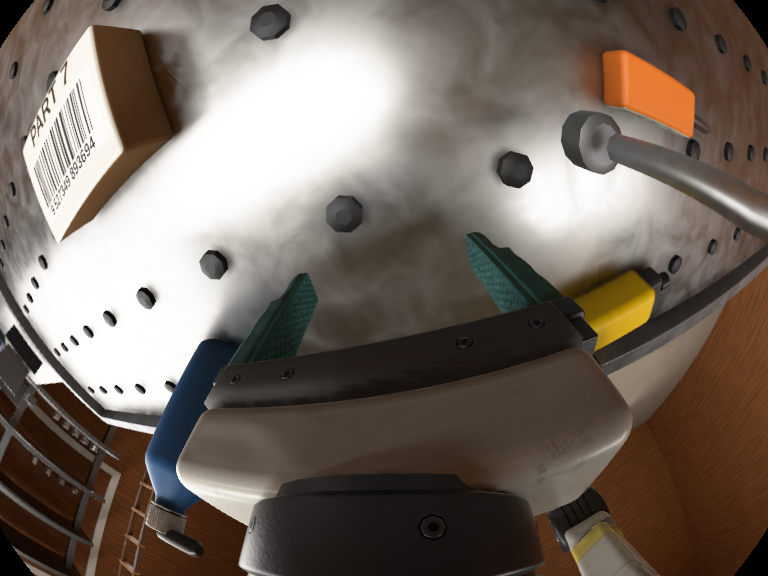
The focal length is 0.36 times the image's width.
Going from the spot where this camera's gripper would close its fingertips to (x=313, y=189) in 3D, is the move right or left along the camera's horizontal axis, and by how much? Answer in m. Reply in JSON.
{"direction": "left", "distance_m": 0.054}

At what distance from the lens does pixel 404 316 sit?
252 mm

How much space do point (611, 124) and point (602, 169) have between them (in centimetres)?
2.7

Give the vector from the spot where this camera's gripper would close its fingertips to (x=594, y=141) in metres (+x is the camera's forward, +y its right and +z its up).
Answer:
(-0.088, 0.106, 0.063)

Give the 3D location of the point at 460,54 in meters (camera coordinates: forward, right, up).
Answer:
(0.128, 0.050, 0.153)

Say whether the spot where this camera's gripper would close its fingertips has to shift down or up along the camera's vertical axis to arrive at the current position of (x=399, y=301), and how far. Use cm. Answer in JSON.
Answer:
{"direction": "down", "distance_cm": 2.5}

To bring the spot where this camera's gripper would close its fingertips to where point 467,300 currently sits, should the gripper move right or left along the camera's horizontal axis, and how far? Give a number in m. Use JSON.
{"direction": "right", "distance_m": 0.074}

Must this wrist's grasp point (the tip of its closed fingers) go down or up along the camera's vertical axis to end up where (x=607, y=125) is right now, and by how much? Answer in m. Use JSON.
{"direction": "up", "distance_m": 0.072}

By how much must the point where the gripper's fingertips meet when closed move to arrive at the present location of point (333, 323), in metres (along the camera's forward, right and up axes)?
(0.071, -0.051, -0.047)

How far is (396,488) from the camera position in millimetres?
34

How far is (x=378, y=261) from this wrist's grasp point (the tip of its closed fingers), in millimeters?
35

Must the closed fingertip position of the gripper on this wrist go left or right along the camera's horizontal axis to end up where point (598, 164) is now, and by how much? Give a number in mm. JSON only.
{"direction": "right", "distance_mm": 113}

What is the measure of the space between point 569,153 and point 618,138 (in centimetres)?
3.5

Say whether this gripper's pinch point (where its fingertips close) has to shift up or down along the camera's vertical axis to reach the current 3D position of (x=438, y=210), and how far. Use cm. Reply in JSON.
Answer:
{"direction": "up", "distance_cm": 4.4}

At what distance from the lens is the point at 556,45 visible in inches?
4.45

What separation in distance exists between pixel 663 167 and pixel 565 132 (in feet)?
0.21

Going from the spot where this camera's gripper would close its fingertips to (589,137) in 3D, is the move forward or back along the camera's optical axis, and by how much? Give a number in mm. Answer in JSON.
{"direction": "back", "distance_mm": 88}

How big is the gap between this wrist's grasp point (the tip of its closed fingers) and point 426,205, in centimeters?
5.5

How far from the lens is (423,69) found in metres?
0.14

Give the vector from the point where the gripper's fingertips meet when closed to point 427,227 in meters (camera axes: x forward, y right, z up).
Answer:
(0.017, 0.030, 0.033)
